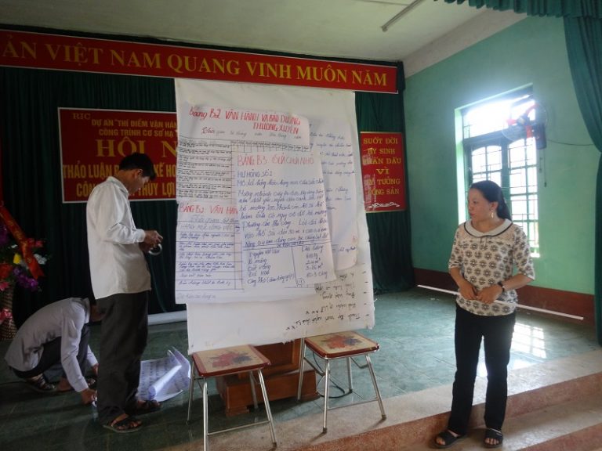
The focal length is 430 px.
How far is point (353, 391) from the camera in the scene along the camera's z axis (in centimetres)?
260

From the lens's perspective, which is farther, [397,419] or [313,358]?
[313,358]

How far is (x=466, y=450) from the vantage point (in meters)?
2.08

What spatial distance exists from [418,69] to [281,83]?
1941 mm

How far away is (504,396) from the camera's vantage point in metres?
2.06

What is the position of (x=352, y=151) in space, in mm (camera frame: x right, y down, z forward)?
(282, -407, 2342)

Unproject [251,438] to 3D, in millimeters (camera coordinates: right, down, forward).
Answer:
(-241, 1032, 2064)

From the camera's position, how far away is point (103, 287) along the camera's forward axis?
2.23m

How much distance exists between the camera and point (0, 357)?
3.53 meters

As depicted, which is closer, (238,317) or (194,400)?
(238,317)

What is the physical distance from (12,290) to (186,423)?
278 cm

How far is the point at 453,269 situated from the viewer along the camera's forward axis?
215cm

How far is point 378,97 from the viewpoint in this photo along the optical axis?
595 cm

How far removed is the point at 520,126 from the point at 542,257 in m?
1.32

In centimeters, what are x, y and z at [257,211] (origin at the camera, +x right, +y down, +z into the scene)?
(-21, -7, 208)

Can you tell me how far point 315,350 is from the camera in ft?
6.93

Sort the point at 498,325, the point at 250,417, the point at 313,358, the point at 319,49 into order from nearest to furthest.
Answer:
the point at 498,325 < the point at 250,417 < the point at 313,358 < the point at 319,49

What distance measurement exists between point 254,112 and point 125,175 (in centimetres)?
82

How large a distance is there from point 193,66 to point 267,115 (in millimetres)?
3068

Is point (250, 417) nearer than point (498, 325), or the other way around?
point (498, 325)

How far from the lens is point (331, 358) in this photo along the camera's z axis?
2020 mm

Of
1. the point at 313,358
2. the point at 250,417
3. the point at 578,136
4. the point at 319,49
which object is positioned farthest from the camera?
the point at 319,49

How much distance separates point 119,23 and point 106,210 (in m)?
3.08
